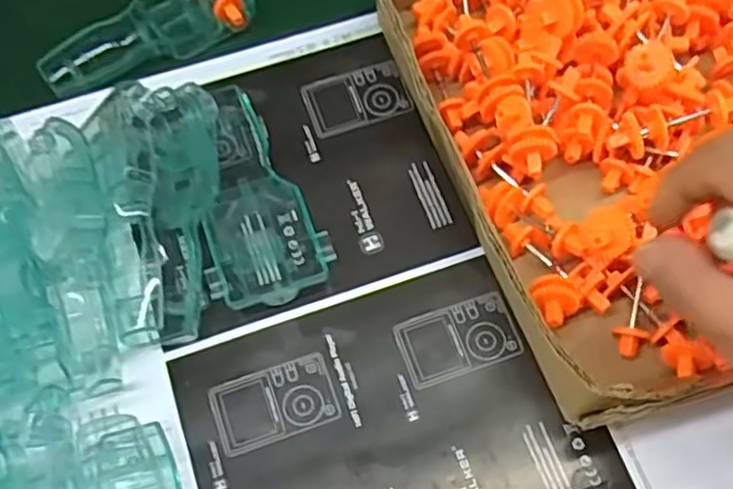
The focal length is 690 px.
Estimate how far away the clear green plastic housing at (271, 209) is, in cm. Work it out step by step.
Endpoints: (233, 85), (247, 309)
Physical size ≈ 11.3 cm
Size in pixels = √((247 - 233)² + (309 - 85)²) = 224 px
Depth = focal length · physical size / size in pixels = 690 · 11.3 / 224 = 34.8 cm
